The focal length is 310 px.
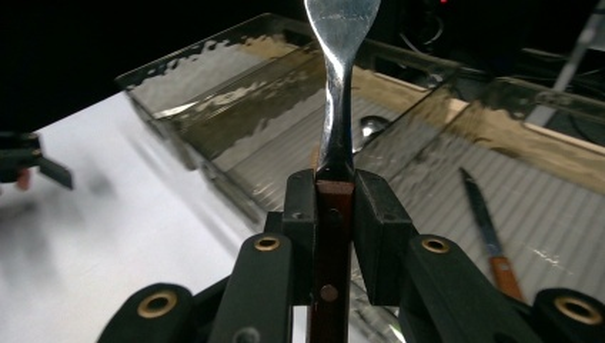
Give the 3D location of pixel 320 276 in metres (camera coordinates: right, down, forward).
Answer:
(0.005, 0.029, 0.084)

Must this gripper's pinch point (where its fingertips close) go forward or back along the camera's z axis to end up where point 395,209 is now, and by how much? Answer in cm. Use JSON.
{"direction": "back", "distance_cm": 3.9}

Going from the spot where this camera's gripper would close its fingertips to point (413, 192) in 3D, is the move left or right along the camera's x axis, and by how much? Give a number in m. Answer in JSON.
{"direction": "right", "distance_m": 0.093}

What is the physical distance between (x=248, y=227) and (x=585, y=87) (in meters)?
1.838

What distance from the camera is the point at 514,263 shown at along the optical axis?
9.74 inches

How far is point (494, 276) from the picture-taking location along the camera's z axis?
0.236m

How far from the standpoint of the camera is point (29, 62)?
63.0 centimetres

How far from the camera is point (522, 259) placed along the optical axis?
9.80 inches

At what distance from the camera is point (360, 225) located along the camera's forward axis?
0.270ft

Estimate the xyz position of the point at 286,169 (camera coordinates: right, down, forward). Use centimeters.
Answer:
(-1.8, -0.2, 35.3)

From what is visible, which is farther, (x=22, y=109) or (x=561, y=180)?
(x=22, y=109)

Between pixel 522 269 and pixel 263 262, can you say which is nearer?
pixel 263 262

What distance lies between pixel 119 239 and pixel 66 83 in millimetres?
566

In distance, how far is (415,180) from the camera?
277 mm

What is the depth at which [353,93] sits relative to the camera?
445 mm

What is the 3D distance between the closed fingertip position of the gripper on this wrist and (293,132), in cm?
29.2

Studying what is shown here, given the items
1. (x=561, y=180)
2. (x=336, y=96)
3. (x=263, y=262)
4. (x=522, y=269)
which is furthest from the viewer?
(x=561, y=180)

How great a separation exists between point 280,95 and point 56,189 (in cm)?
30.8

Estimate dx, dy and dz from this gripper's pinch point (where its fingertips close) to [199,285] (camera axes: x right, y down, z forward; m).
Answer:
(-0.099, 0.093, 0.158)

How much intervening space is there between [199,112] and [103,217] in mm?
159

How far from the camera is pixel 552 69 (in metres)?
1.523

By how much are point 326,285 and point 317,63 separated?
1.129 ft

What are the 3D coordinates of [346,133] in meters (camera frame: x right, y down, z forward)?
(0.013, -0.012, 0.095)

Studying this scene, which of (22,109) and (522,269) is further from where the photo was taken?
(22,109)

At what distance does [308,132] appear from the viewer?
1.290 ft

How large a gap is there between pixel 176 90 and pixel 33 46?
41.0cm

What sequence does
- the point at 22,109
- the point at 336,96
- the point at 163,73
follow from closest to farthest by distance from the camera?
the point at 336,96 < the point at 163,73 < the point at 22,109
